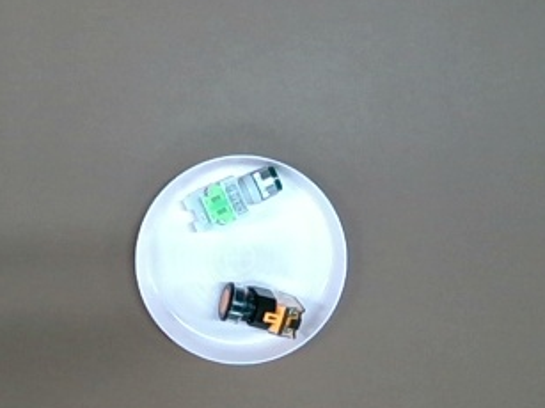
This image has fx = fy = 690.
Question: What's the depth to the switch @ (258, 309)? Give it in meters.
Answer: approximately 0.591 m

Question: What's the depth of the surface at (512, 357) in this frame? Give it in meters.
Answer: approximately 0.660 m

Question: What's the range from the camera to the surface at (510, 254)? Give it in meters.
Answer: approximately 0.653 m

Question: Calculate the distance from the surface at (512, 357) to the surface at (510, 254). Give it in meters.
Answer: approximately 0.094 m

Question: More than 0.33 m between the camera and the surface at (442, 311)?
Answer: yes

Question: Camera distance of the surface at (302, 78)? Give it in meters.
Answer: approximately 0.616 m

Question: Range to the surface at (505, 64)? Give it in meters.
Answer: approximately 0.639 m

